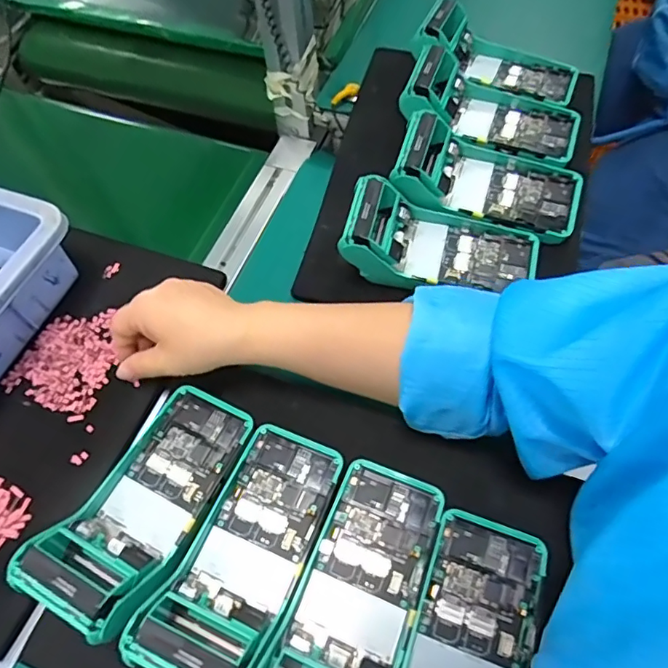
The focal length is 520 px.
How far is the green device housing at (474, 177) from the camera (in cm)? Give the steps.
Edge pixels: (401, 149), (576, 222)
Actual span ≈ 18.2 cm
Span in pixels = √((576 - 401)² + (222 - 149)²) = 190 px
Depth = focal length · actual span / span in pixels = 520 · 18.2 / 190 = 49.8 cm
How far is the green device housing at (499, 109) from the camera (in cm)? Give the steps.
Edge pixels: (410, 76), (574, 151)
Actual span ≈ 18.5 cm
Span in pixels = √((574 - 410)² + (151 - 76)²) = 180 px
Depth = focal length · actual span / span in pixels = 520 · 18.5 / 180 = 53.4 cm
